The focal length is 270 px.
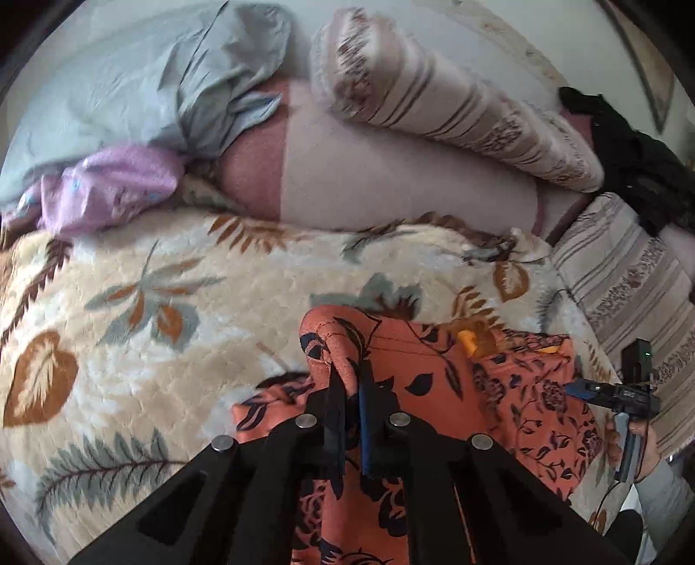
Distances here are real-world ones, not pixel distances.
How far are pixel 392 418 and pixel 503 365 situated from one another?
0.271 metres

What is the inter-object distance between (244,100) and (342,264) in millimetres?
283

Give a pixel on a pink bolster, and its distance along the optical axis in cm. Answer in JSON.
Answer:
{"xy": [441, 100], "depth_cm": 25.1}

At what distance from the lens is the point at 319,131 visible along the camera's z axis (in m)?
0.326

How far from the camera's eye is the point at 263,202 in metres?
0.359

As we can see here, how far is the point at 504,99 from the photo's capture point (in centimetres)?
26.1

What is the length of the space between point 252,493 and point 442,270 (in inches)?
15.84

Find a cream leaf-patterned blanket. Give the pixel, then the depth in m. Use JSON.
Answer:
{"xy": [174, 304], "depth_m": 0.240}

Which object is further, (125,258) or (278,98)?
(278,98)

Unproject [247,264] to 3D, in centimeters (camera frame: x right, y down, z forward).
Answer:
(-11.9, -4.1, 30.3)

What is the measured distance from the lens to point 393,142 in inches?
14.13

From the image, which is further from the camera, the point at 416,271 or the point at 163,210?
the point at 416,271

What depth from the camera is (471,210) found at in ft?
1.494

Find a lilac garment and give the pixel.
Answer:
[109, 183]

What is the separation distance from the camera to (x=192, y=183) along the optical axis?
31.0cm

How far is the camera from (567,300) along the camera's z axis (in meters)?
0.482

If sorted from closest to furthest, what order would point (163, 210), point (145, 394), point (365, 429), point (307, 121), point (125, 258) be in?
point (365, 429), point (145, 394), point (125, 258), point (163, 210), point (307, 121)

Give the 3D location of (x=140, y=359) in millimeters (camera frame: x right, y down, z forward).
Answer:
(-194, 58, 191)

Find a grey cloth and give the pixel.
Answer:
(209, 78)

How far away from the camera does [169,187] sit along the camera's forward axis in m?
0.251

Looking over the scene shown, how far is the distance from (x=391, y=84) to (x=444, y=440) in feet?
1.100
